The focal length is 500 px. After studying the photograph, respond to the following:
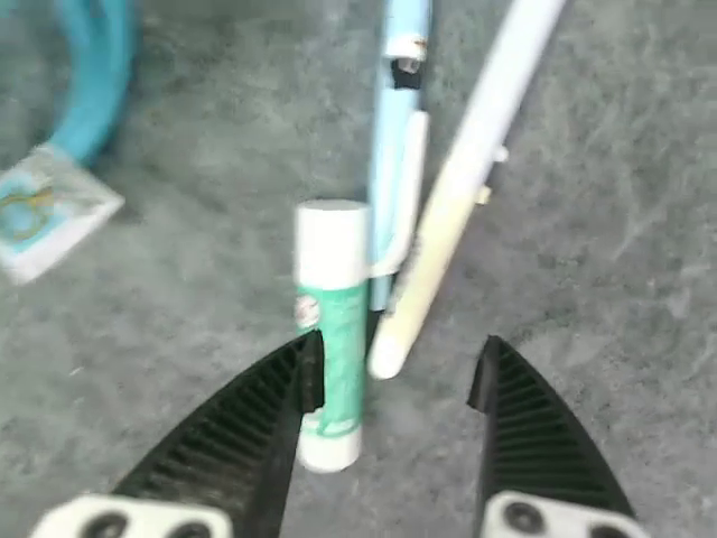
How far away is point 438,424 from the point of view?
17.5 centimetres

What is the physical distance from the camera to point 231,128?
145 mm

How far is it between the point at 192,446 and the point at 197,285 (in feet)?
0.249

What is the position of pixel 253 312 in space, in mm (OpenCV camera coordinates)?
(-37, 14, 161)

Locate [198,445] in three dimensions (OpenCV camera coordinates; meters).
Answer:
(-0.030, 0.032, 0.091)

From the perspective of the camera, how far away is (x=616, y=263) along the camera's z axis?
0.524 ft

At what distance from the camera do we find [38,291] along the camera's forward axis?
0.516 ft

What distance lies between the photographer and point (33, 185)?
14.0 cm

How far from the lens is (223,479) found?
0.084m

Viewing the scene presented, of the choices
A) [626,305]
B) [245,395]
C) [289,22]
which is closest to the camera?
[245,395]

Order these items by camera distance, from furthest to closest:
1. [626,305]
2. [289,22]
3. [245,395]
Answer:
[626,305] → [289,22] → [245,395]

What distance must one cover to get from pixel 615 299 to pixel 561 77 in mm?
71

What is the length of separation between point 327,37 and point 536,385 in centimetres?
10.4

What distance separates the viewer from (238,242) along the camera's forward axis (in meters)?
0.154

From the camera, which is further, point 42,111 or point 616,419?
point 616,419

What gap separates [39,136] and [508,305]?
0.148 meters

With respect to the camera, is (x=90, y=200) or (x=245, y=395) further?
(x=90, y=200)

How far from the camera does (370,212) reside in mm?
146

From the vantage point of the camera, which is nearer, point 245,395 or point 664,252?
point 245,395

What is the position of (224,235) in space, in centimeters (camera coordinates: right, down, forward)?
(-4.4, -1.0, 15.4)

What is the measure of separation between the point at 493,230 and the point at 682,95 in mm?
65

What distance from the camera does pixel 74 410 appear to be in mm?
170

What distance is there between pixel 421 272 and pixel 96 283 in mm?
100
